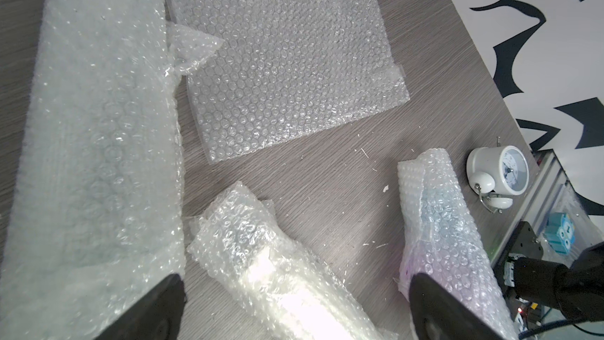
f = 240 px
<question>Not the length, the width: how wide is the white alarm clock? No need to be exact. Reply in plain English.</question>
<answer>The white alarm clock is roughly 98 mm across.</answer>
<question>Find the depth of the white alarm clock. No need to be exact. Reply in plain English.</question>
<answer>The white alarm clock sits 362 mm from the camera.</answer>
